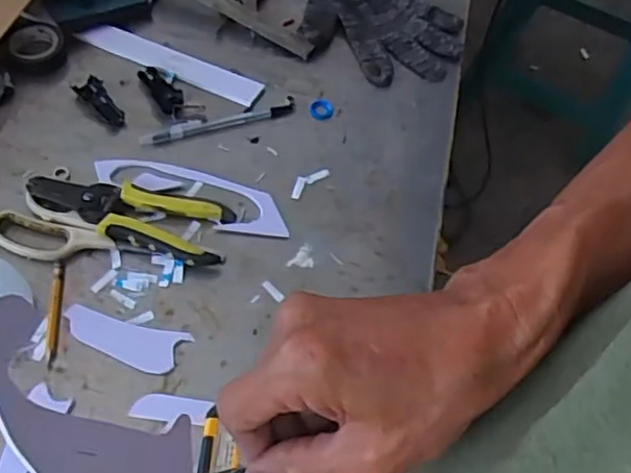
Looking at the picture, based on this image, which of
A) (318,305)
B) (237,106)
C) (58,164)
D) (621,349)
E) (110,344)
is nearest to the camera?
(621,349)

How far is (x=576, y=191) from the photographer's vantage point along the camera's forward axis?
0.321 m

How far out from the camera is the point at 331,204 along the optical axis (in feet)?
2.004

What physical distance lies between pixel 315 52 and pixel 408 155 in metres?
0.157

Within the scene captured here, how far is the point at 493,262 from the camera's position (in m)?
0.305

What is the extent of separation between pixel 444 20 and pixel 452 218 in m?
0.832

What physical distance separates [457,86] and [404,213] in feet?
0.586

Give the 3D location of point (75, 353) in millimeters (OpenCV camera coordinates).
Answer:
(-183, 89, 504)

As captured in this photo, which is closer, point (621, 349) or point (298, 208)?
point (621, 349)

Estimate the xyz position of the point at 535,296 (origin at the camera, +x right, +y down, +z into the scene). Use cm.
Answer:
(8.9, 2.4, 27.8)

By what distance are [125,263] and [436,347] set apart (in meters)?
0.356

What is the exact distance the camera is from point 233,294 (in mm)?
548

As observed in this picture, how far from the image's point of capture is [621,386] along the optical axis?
0.792ft

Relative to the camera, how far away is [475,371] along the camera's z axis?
0.859ft

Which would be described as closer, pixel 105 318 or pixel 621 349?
pixel 621 349

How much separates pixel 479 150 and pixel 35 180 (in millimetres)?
1112

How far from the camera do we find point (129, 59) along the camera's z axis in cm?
67.3

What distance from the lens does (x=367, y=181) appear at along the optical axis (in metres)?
0.627

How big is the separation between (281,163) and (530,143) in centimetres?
111.1

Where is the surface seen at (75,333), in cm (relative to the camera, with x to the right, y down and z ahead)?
(-18.5, 7.5, 51.2)

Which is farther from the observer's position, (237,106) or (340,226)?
(237,106)

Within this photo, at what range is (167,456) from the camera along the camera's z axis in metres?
0.292

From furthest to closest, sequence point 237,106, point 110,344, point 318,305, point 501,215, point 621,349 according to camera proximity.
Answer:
point 501,215
point 237,106
point 110,344
point 318,305
point 621,349
